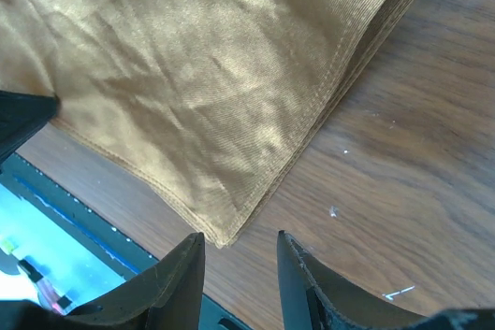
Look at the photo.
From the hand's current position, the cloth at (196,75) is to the left.
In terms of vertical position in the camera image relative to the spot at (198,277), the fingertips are further up.
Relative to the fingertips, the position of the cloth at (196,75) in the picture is higher.
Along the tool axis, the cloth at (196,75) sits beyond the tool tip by 10 cm.
